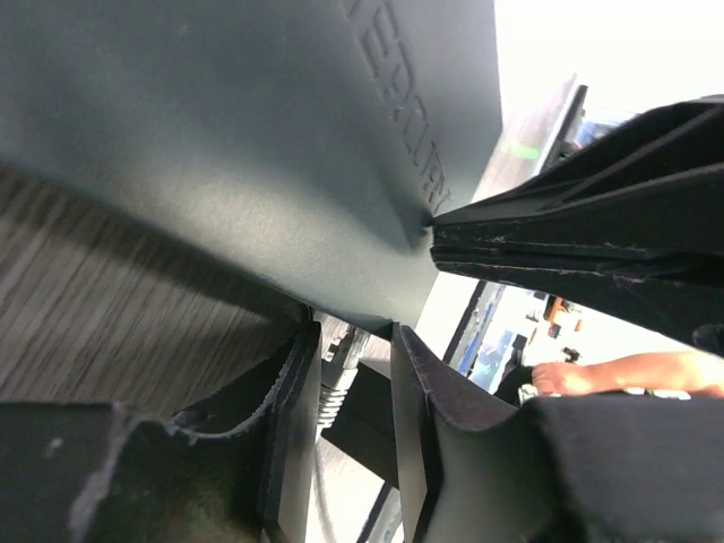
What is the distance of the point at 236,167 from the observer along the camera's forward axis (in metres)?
0.063

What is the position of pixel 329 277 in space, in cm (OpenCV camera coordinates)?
(-0.7, 0.1, 9.7)

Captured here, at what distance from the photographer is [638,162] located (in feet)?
0.373

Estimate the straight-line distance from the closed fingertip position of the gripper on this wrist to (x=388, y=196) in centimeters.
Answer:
5.5

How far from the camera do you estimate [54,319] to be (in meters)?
0.075

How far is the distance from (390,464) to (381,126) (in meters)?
0.136

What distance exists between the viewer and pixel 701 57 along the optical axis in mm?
482

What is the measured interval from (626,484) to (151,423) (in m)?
0.035

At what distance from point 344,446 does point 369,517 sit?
7.94 inches

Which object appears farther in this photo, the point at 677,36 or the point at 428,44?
the point at 677,36

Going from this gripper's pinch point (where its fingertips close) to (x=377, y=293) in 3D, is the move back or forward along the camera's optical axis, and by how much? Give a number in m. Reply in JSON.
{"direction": "back", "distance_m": 0.024}

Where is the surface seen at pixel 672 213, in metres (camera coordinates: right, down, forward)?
(0.062, -0.012, 0.088)

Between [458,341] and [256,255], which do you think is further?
[458,341]

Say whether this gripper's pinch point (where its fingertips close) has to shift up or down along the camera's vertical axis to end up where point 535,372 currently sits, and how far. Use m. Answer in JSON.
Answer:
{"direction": "down", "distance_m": 0.175}

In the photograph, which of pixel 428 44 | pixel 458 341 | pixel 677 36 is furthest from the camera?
pixel 677 36

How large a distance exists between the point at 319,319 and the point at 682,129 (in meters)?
0.118

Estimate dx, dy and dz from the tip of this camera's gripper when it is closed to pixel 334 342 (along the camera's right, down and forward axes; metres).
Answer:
(-0.008, 0.008, 0.020)

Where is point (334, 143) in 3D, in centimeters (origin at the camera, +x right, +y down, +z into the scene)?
(-0.5, -2.4, 8.1)

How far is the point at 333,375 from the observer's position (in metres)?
0.150

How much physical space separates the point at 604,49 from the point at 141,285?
57.8cm

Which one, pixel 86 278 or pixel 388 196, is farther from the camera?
pixel 388 196

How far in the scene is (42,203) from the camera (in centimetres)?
6.6

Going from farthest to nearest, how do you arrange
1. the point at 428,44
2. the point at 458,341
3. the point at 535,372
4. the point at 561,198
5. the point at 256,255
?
the point at 535,372, the point at 458,341, the point at 561,198, the point at 428,44, the point at 256,255

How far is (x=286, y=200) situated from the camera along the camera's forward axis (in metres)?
0.075

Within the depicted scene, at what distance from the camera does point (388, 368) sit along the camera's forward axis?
0.697 feet

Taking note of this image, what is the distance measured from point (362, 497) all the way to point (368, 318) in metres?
0.228

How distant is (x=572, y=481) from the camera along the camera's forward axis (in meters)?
0.031
